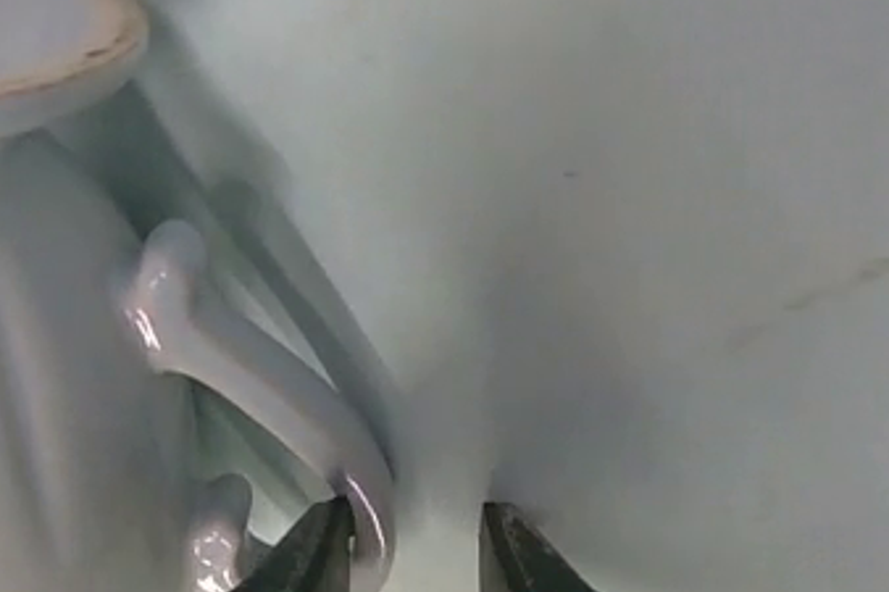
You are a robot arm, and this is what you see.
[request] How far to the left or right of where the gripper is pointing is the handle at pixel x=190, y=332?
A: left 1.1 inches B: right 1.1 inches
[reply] A
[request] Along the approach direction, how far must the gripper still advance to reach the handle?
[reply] 0.4 inches
